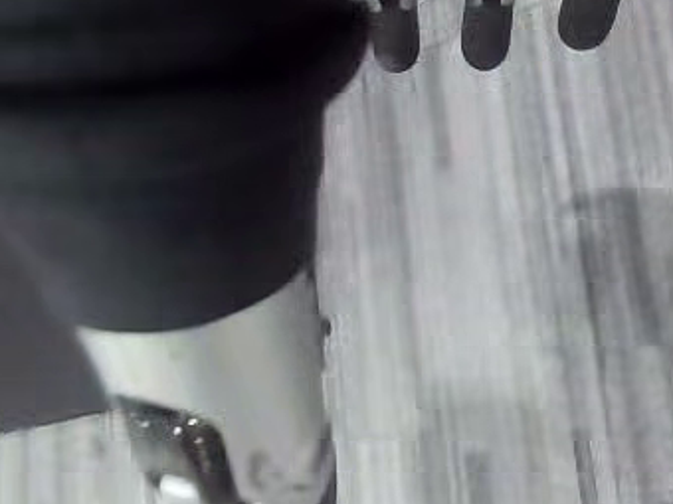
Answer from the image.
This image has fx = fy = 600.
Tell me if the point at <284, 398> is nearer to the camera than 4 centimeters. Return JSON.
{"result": false}
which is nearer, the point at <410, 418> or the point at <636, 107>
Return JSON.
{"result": "point at <636, 107>"}
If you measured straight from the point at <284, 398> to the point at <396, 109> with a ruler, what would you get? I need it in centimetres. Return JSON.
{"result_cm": 80.5}
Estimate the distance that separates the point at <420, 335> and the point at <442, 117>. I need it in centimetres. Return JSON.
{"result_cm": 29.4}
